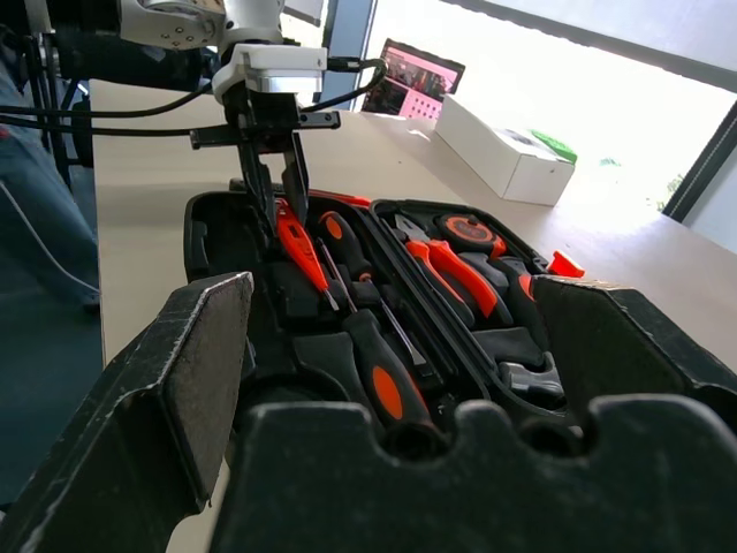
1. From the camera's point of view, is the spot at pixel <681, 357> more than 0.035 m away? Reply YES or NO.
YES
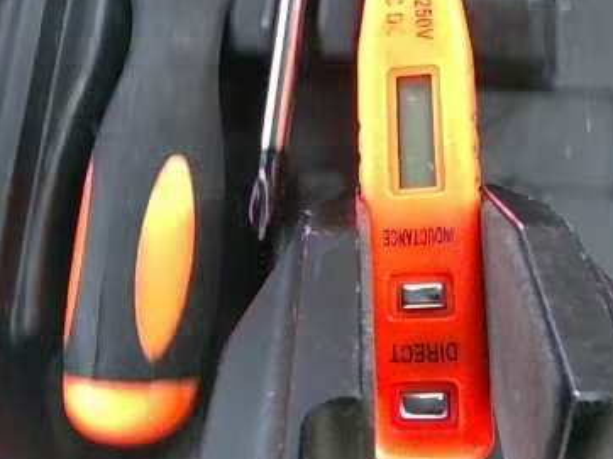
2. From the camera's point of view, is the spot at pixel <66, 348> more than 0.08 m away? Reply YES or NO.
YES
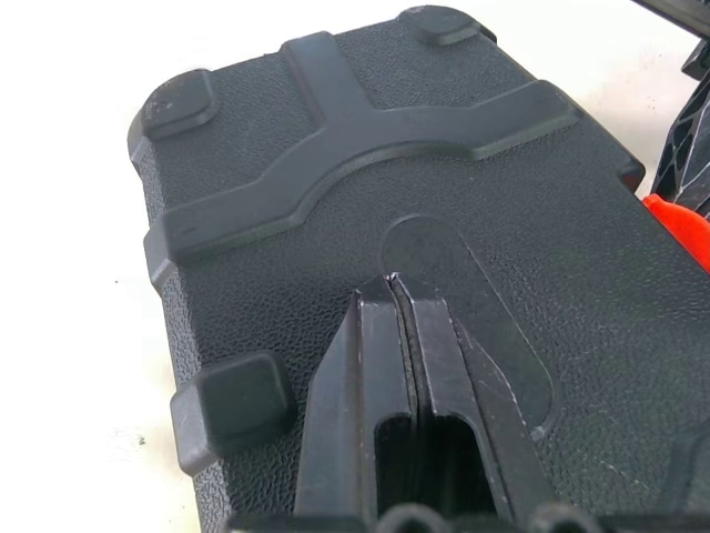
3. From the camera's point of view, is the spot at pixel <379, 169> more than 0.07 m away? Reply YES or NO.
YES
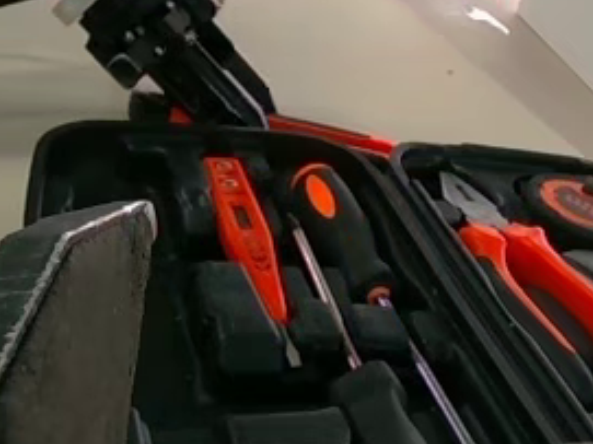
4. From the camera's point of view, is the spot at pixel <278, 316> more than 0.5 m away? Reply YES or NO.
NO
